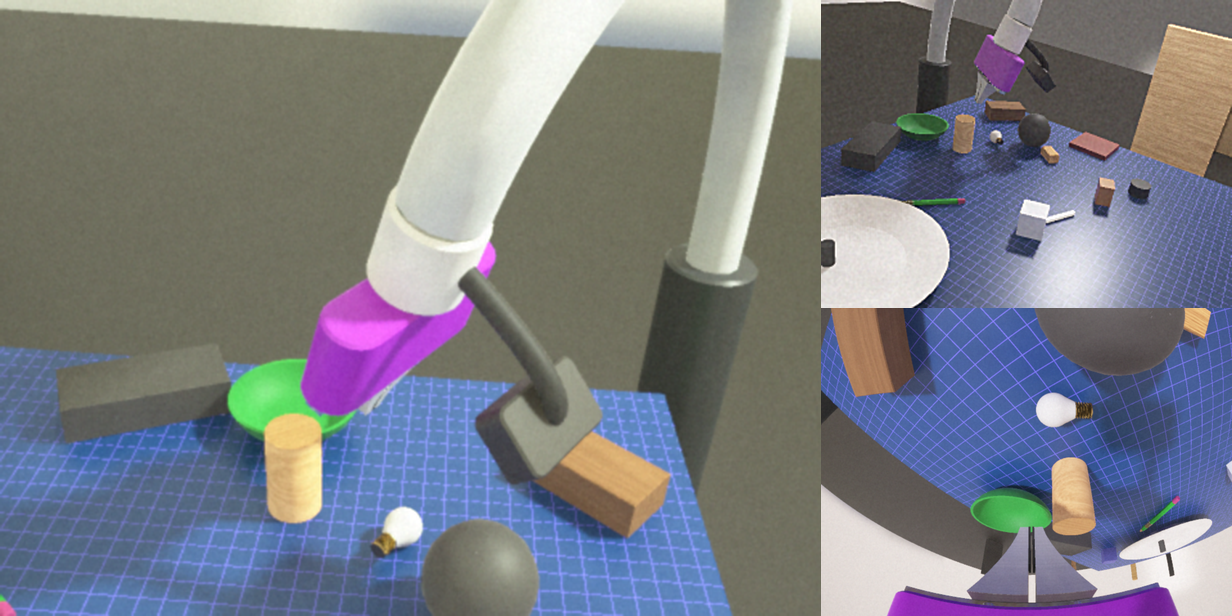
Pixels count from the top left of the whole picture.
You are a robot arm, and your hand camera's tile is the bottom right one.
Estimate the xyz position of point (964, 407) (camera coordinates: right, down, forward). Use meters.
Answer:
(-0.049, -0.043, 0.144)

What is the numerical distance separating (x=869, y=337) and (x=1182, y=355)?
0.210 metres

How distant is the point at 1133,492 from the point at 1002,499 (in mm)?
165

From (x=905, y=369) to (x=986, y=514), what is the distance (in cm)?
19.6

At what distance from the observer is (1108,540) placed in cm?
34.0

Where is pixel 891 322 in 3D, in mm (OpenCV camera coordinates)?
(-85, -88, 76)

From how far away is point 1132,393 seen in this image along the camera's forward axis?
12.2cm

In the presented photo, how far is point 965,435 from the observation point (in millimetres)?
165

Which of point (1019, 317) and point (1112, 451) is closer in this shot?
point (1019, 317)

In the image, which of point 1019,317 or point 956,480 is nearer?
point 1019,317

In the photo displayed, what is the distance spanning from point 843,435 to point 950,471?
199.4 cm

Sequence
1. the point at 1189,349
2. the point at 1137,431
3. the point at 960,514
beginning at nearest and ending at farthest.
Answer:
the point at 1189,349 → the point at 1137,431 → the point at 960,514

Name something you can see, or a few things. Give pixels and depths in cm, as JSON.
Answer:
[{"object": "bowl", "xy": [1010, 510], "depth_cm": 25.2}, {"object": "plate", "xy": [1170, 538], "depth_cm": 34.0}, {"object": "block", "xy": [1190, 323], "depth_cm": 6.2}, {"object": "pencil", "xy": [1160, 513], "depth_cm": 24.4}, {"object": "bulb", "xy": [1061, 410], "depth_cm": 11.6}, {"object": "cylinder", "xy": [1071, 497], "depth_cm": 14.6}]

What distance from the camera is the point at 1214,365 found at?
8.7 cm

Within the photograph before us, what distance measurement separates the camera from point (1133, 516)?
26.2 centimetres

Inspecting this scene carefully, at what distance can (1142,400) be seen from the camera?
0.125 m

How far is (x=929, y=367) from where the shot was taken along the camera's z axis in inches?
4.62

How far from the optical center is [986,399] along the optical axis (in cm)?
13.7
